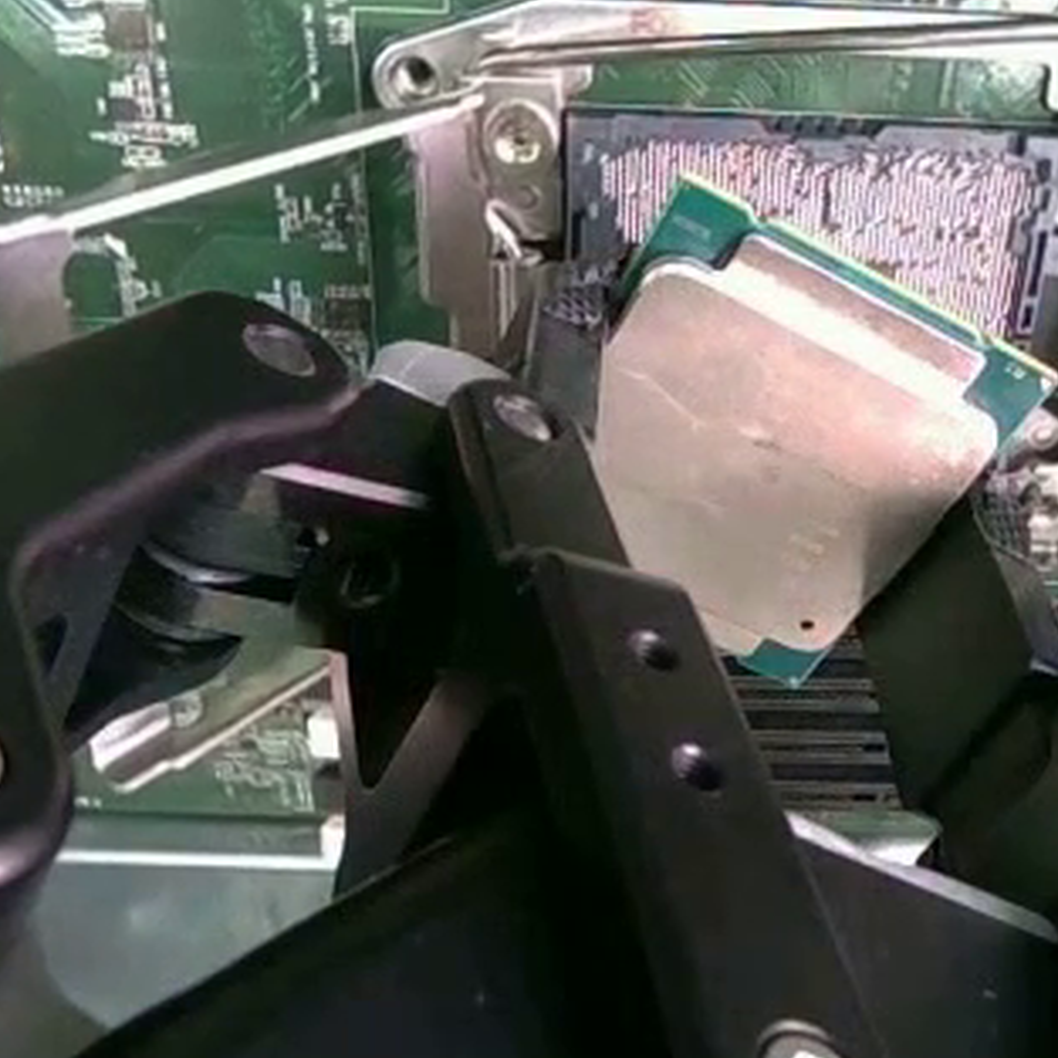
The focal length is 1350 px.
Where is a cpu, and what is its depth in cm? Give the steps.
Pixel: (792, 464)
Edges: (603, 356), (930, 533)
Size in the image = √((930 − 603)² + (533 − 356)²) = 372 px
True size ≈ 4.0 cm
Depth = focal length × true size / size in the image = 1350 × 4.0 / 372 = 14.5 cm
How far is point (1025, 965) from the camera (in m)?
0.086
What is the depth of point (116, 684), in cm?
10.7
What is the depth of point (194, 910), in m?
0.202
